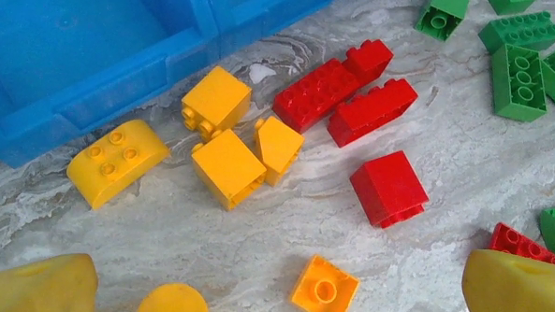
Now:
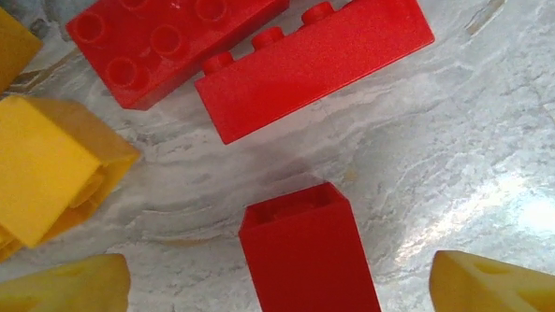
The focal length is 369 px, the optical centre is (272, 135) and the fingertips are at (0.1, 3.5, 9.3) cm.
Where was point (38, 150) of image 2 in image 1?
[281, 134]
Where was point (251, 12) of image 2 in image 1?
[347, 91]
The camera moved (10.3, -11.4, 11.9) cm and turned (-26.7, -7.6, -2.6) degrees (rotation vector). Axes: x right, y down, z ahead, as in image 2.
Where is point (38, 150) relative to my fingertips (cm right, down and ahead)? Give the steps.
Same point in image 1: (281, 134)
Lens distortion: small
Without the rotation = (281, 134) rotated by (26.7, 7.6, 2.6) degrees = (340, -52)
Shift in x = 340 − 38 = 302 px
Pixels from centre = 340 − 272 = 68 px
Depth = (focal length × move right − pixels from centre × move ahead) ÷ shift = (369 × 10.3 − 68 × 11.9) ÷ 302 = (3800.7 − 809.2) ÷ 302 = 2991.5 ÷ 302 = 9.9 cm
Right of the camera = (x − centre x) × depth ÷ focal length = (38 − 272) × 9.9 ÷ 369 = -6.3 cm
Down from the camera = (y − centre y) × depth ÷ focal length = (150 − 135) × 9.9 ÷ 369 = 0.4 cm
From the fingertips = (right, down, depth) − fingertips = (-6.3, 0.4, 9.9) − (0.1, 3.5, 9.3) = (-6.4, -3.1, 0.6) cm
Between the fingers? no
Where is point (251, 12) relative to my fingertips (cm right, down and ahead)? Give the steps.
Same point in image 1: (347, 91)
Lens distortion: small
Without the rotation = (347, 91) rotated by (26.7, 7.6, 2.6) degrees = (428, -110)
Shift in x = 428 − 251 = 177 px
Pixels from centre = 428 − 272 = 156 px
Depth = (focal length × move right − pixels from centre × move ahead) ÷ shift = (369 × 10.3 − 156 × 11.9) ÷ 177 = (3800.7 − 1856.4) ÷ 177 = 1944.3 ÷ 177 = 11.0 cm
Right of the camera = (x − centre x) × depth ÷ focal length = (251 − 272) × 11.0 ÷ 369 = -0.6 cm
Down from the camera = (y − centre y) × depth ÷ focal length = (12 − 135) × 11.0 ÷ 369 = -3.7 cm
From the fingertips = (right, down, depth) − fingertips = (-0.6, -3.7, 11.0) − (0.1, 3.5, 9.3) = (-0.7, -7.2, 1.7) cm
Between the fingers? no
